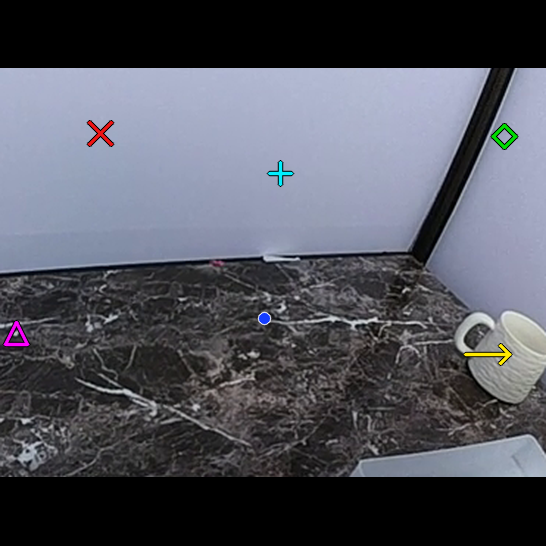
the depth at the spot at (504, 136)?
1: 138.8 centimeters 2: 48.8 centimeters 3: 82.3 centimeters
3
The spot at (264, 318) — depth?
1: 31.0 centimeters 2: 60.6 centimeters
2
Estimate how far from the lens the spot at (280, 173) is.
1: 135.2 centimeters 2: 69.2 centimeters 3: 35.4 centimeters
2
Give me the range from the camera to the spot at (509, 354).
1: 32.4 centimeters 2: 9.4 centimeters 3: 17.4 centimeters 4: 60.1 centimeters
4
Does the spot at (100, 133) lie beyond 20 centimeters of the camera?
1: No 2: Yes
2
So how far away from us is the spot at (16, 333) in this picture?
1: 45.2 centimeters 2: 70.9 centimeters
1
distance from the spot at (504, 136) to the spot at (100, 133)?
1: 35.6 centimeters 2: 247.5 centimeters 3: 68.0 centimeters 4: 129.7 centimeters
3
